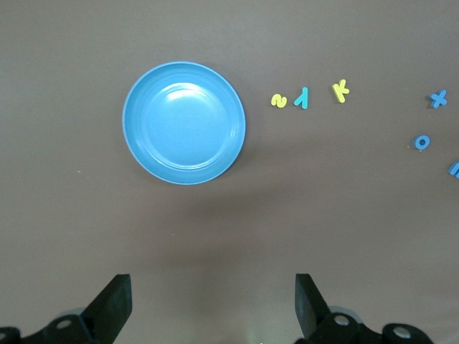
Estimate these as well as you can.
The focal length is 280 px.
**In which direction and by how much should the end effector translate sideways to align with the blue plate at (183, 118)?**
7.0 centimetres left

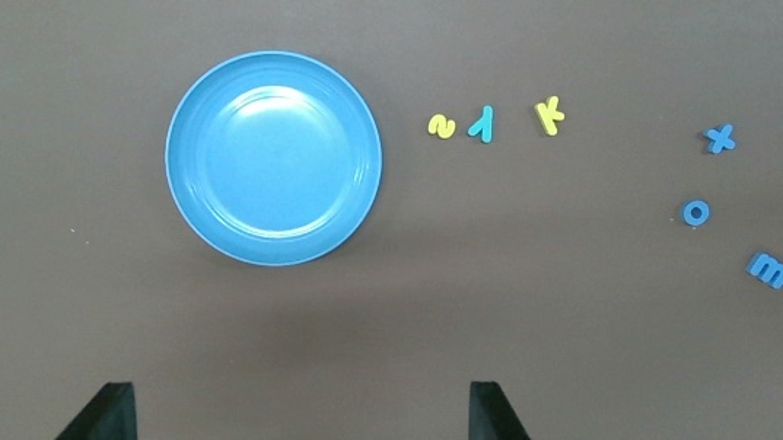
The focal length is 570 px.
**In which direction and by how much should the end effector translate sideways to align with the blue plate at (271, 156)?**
5.4 centimetres left

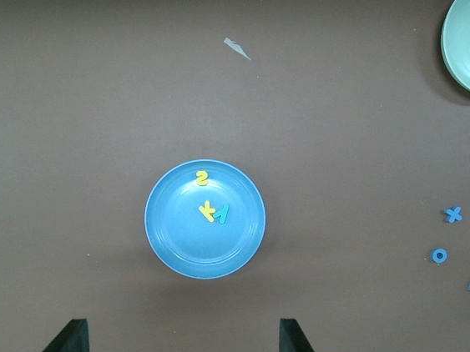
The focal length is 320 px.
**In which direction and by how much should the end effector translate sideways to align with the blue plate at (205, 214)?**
1.0 centimetres right

